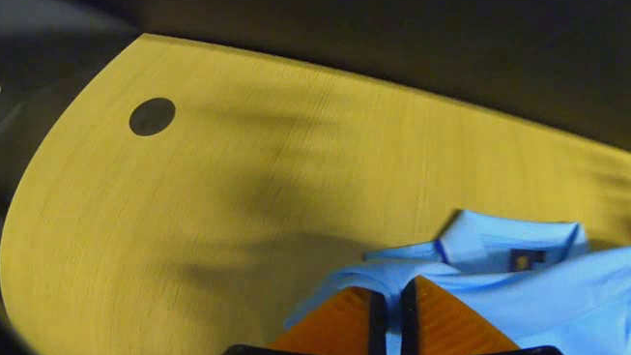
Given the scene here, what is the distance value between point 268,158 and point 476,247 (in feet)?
0.677

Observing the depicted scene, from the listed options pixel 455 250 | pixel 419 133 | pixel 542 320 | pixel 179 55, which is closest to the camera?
pixel 542 320

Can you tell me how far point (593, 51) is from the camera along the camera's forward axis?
0.168m

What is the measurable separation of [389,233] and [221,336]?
171mm

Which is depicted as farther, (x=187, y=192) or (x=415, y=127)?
(x=415, y=127)

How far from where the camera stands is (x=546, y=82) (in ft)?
0.772

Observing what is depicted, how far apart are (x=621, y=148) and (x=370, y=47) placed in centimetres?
40.8

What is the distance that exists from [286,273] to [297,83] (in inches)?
9.02

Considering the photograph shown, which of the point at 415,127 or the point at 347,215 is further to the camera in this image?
the point at 415,127

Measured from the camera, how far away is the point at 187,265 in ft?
0.761

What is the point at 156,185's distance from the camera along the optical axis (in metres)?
0.268

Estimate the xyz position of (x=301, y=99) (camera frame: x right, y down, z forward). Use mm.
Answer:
(-17, -94, 330)

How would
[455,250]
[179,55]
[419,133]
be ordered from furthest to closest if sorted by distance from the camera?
[179,55] → [419,133] → [455,250]

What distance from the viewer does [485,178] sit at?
282 millimetres

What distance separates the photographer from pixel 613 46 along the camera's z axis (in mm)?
151

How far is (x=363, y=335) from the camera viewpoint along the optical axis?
0.308 ft

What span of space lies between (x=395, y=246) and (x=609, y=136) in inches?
13.67

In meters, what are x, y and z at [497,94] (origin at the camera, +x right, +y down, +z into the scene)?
(0.195, -0.102, 0.288)

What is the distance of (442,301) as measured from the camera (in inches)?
4.47

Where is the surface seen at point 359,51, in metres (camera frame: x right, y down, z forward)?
(0.039, -0.142, 0.288)

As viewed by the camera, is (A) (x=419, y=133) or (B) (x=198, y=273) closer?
(B) (x=198, y=273)

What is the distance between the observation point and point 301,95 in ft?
1.094

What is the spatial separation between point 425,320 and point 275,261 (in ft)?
0.512
